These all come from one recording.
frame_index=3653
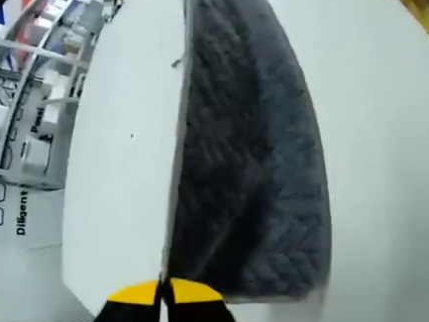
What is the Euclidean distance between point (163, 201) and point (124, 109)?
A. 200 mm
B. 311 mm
B
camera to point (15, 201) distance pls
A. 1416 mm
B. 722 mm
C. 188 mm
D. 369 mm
A
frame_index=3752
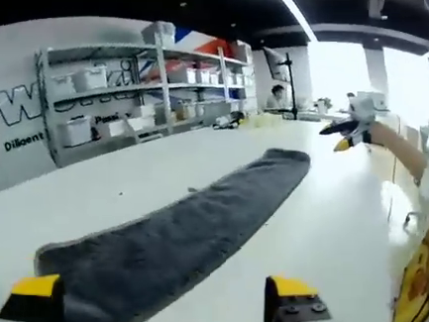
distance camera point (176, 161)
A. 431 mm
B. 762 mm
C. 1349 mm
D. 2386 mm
B
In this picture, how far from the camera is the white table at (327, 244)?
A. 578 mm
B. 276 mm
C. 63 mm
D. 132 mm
B
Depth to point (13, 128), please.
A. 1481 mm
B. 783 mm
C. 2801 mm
A
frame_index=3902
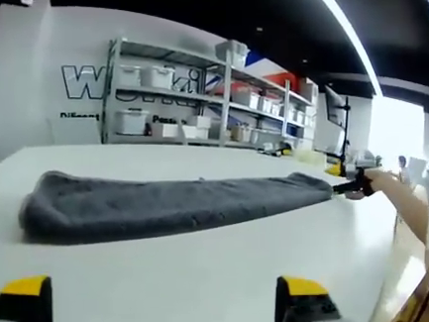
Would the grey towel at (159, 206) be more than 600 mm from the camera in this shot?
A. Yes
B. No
B
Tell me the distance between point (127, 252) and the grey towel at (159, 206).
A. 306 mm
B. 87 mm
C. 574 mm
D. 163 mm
B
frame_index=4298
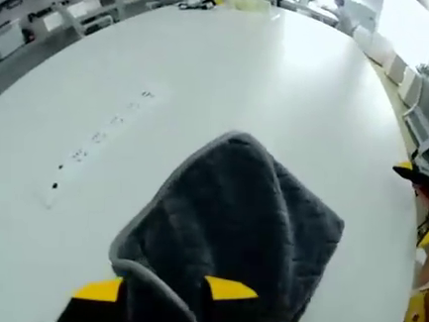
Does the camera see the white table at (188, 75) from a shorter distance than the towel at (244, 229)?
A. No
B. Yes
A
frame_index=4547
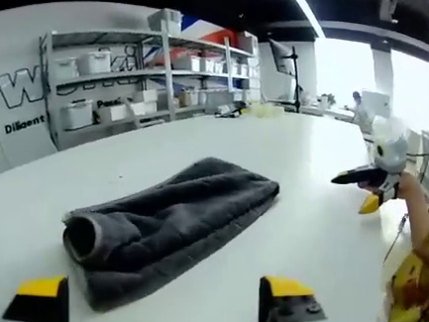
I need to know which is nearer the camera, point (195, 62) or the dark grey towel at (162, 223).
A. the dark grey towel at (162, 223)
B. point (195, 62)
A
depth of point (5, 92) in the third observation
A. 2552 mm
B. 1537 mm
B
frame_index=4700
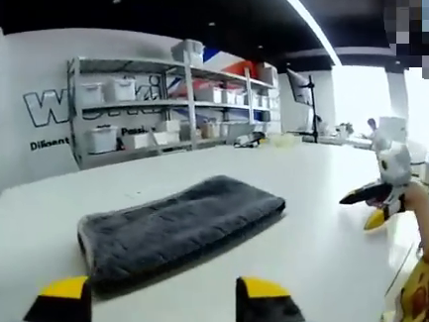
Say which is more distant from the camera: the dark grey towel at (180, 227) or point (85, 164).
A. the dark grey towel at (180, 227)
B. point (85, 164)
B
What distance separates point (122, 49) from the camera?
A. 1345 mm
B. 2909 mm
B
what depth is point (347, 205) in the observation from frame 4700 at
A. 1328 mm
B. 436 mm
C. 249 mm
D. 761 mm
B
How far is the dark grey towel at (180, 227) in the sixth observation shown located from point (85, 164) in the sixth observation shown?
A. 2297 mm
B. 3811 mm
A
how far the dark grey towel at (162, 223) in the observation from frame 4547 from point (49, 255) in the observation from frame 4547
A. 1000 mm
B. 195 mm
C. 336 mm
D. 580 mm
B
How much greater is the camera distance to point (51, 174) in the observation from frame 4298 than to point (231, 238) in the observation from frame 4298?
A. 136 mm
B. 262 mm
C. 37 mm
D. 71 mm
D
